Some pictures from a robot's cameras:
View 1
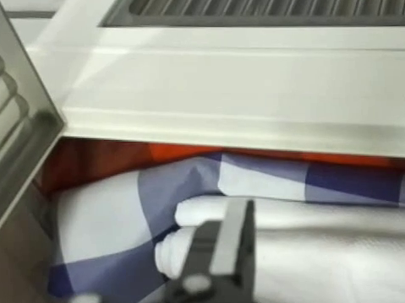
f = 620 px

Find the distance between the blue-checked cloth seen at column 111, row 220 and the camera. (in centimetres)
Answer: 30.4 cm
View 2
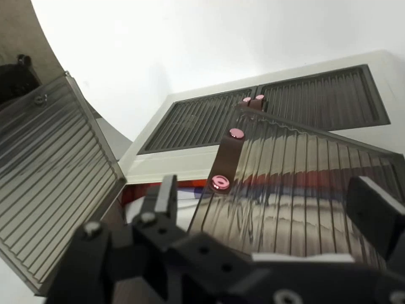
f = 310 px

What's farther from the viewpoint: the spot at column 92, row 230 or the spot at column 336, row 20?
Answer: the spot at column 336, row 20
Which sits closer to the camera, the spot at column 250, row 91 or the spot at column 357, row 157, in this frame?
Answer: the spot at column 357, row 157
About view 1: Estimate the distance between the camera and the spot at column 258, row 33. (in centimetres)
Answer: 28.2 cm
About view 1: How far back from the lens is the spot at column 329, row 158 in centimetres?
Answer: 27.6 cm
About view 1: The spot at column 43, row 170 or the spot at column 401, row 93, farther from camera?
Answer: the spot at column 43, row 170
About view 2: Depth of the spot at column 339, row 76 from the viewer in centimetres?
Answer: 53.8 cm
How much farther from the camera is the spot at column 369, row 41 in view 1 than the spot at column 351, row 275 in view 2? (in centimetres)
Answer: 16.7 cm
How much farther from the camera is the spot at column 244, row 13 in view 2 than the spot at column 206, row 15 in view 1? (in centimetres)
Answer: 29.4 cm
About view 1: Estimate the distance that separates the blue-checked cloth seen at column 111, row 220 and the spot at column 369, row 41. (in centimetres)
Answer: 14.6 cm
